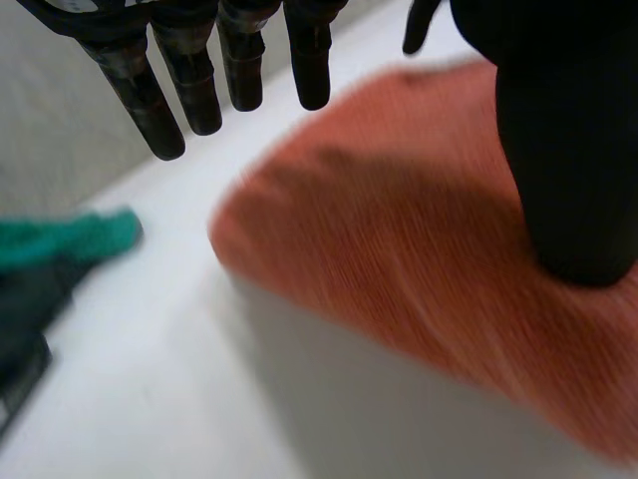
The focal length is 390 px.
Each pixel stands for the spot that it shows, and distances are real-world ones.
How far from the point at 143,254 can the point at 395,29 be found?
472 millimetres

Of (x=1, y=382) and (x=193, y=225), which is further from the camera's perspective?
(x=193, y=225)

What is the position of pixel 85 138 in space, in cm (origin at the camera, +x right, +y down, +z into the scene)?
(-35.7, -15.9, 59.0)

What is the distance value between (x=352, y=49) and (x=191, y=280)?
1.551 feet

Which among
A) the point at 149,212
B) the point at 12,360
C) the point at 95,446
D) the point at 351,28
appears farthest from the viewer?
the point at 351,28

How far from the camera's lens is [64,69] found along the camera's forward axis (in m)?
0.552

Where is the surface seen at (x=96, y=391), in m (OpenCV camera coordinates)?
(-0.126, 0.084, 0.219)

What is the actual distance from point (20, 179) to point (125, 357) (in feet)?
1.593

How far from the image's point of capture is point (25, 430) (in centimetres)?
21.9

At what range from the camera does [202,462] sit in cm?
16.0

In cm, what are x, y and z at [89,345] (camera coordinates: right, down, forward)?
(-15.3, 6.8, 25.8)

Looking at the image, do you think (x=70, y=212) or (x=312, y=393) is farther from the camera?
(x=70, y=212)

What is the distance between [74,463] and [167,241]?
0.180 meters

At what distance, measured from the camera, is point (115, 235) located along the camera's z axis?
0.342 m

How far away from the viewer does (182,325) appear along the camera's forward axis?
23.2 cm

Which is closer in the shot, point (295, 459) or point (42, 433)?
point (295, 459)

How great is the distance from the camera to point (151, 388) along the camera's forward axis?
203mm

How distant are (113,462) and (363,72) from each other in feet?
1.443

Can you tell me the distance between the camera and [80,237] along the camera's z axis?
0.337 meters

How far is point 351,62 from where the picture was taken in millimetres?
527

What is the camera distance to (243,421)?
170mm

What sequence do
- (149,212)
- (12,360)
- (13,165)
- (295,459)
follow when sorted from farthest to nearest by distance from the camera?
(13,165) > (149,212) > (12,360) > (295,459)

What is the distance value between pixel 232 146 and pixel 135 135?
25.4cm
